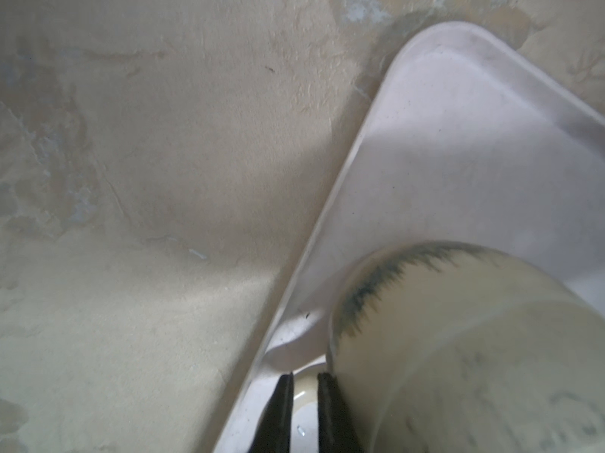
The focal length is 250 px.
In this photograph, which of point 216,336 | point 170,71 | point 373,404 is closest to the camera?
point 373,404

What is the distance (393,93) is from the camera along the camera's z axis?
0.402 feet

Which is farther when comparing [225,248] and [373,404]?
[225,248]

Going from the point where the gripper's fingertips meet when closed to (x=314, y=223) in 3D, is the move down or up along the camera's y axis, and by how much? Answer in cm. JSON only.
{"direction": "up", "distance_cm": 5.0}

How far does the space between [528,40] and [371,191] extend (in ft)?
0.363

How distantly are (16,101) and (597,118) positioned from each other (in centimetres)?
27.6

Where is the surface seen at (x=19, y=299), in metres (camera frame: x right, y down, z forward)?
(-0.139, 0.034, 0.128)

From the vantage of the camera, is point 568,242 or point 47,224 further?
point 568,242

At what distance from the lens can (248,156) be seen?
126mm

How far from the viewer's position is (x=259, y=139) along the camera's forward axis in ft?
0.409

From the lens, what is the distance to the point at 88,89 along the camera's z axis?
11.4 centimetres

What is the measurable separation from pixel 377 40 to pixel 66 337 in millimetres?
210

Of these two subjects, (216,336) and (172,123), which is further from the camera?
(216,336)

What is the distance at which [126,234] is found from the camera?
127 mm

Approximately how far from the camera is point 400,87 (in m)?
0.122

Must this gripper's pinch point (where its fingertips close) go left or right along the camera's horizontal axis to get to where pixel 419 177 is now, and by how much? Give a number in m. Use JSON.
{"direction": "right", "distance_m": 0.061}

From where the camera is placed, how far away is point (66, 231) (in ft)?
0.408

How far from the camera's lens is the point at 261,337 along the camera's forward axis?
0.471 feet

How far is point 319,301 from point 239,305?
43 millimetres

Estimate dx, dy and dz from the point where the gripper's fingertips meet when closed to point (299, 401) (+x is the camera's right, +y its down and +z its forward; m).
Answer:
(-0.002, 0.045, 0.051)

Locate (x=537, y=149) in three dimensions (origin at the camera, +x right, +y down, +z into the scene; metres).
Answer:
(0.129, -0.040, 0.136)

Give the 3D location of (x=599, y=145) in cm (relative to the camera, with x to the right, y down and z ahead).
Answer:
(16.5, -4.2, 13.7)

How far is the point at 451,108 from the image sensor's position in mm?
127

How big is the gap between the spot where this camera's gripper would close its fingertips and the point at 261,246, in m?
0.059

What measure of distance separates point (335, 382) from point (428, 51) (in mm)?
141

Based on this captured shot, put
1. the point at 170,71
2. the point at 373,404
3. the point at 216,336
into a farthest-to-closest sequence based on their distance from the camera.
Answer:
the point at 216,336 → the point at 170,71 → the point at 373,404

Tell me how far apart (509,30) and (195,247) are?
193 millimetres
